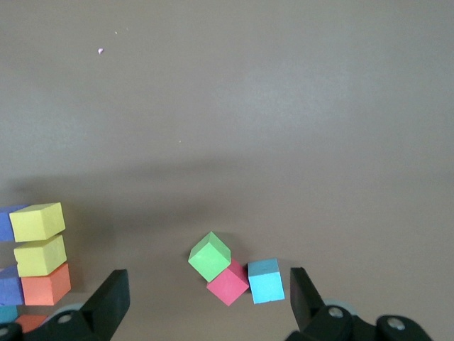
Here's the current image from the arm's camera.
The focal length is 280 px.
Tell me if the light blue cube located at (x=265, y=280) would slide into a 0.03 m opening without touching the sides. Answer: Nope.
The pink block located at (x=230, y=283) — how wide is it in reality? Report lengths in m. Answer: The breadth of the pink block located at (x=230, y=283) is about 0.077 m.
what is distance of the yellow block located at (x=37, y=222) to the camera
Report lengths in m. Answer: The scene depth at the yellow block located at (x=37, y=222) is 0.524 m.
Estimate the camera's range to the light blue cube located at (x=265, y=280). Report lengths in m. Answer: Seen from the camera, the light blue cube located at (x=265, y=280) lies at a depth of 0.532 m.
